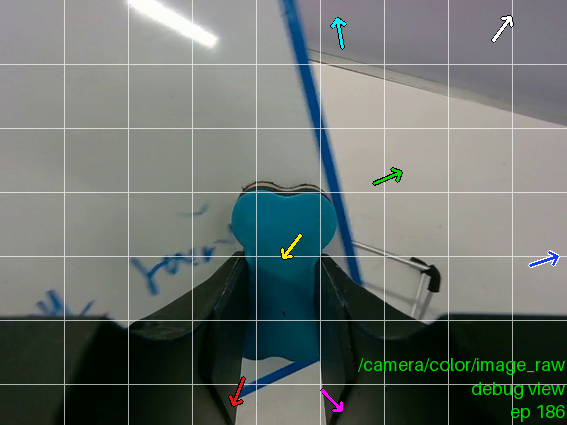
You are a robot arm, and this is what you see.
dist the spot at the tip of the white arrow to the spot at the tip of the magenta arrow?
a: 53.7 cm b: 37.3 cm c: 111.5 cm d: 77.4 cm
a: 53.7 cm
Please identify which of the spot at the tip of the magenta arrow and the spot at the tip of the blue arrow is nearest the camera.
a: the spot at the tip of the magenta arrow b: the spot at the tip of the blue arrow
a: the spot at the tip of the magenta arrow
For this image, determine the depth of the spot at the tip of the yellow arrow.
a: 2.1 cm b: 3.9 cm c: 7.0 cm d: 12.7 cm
d: 12.7 cm
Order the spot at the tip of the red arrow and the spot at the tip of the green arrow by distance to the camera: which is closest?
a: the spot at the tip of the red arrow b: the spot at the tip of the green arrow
a: the spot at the tip of the red arrow
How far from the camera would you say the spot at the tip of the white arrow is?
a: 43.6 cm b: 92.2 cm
a: 43.6 cm
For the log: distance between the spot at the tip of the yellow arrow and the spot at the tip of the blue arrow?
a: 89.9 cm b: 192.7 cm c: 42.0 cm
c: 42.0 cm
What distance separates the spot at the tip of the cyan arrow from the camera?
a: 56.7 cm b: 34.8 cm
a: 56.7 cm
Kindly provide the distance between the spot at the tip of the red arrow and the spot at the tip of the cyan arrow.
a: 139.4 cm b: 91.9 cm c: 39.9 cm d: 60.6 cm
d: 60.6 cm
